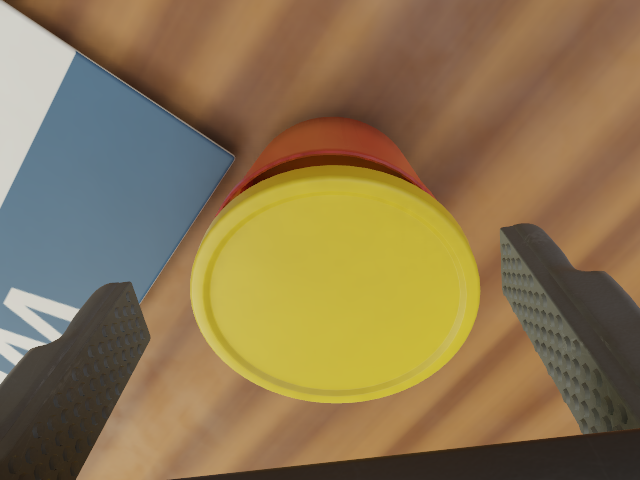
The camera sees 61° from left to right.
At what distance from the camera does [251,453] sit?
36.4 centimetres

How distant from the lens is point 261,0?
0.25 metres

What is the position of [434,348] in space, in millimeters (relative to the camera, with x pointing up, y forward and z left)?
(-42, 207, -44)

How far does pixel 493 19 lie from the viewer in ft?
0.82

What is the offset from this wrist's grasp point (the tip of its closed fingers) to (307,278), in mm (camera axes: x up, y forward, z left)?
(-1, 39, 3)

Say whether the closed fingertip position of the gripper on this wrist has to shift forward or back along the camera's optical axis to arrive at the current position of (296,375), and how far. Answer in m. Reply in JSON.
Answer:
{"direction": "forward", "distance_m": 0.065}

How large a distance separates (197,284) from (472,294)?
97 millimetres

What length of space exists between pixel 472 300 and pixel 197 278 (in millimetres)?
97

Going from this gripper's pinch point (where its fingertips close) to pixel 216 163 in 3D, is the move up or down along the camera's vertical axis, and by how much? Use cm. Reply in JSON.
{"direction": "up", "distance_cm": 5.1}

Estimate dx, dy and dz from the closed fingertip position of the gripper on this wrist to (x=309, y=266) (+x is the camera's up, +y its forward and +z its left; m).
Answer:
(0.004, 0.036, 0.002)

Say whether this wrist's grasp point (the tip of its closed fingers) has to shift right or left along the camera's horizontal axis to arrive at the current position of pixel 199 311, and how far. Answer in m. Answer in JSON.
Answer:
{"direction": "left", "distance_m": 0.043}

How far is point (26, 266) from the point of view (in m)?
0.30

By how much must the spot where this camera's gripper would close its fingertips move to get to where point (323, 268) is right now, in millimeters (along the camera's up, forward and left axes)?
(3, 36, -2)

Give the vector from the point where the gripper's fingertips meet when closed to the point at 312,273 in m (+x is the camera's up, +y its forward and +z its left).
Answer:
(0.001, 0.038, 0.001)

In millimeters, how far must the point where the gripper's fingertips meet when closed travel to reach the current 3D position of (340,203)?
34

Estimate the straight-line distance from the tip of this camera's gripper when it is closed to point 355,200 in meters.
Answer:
0.04

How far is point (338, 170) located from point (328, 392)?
0.10m

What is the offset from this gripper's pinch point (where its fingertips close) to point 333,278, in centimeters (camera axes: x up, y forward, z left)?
(-0.1, 3.8, -0.6)

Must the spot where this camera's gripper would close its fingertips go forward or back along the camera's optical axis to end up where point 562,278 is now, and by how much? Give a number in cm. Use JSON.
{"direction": "back", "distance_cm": 3.9}

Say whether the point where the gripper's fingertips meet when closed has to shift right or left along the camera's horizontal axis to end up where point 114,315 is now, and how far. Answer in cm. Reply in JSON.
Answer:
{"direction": "left", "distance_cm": 5.2}
